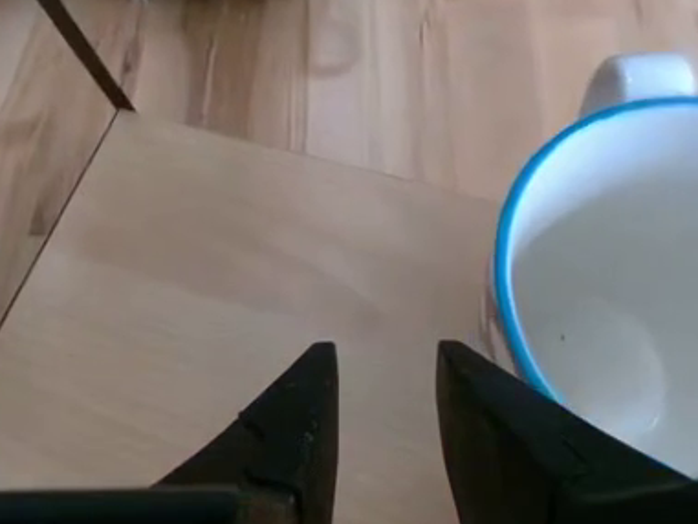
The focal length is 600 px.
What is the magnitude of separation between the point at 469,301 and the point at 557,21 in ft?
0.642

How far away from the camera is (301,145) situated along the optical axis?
312 millimetres

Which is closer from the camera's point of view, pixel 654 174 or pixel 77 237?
pixel 654 174

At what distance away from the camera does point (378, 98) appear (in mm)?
321

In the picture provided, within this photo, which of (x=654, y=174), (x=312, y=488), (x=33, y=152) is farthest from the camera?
(x=33, y=152)

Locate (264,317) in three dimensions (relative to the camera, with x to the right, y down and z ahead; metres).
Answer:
(-0.033, 0.022, 0.230)

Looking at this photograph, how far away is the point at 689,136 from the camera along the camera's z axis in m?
0.129

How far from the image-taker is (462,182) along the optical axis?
29.7cm

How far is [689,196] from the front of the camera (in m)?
0.131

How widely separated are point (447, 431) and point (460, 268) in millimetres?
142

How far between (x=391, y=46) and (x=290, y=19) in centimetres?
6.3

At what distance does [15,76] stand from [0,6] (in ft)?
0.200

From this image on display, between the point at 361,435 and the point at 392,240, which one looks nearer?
the point at 361,435

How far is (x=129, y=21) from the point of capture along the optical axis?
1.168 feet

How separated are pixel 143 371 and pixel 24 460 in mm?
53

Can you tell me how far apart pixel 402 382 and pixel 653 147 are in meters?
0.121

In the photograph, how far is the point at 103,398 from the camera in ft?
0.728

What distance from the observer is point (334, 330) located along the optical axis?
0.226 m

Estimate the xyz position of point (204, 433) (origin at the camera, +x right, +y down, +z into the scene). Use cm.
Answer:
(-5.3, 6.2, 21.5)

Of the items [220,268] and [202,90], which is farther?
[202,90]

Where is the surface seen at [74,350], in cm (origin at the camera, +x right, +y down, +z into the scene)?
(-10.8, 3.5, 23.0)

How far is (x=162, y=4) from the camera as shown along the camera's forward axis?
35.9 cm

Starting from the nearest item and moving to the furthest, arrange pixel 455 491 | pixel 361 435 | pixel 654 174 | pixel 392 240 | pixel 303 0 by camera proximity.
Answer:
1. pixel 455 491
2. pixel 654 174
3. pixel 361 435
4. pixel 392 240
5. pixel 303 0
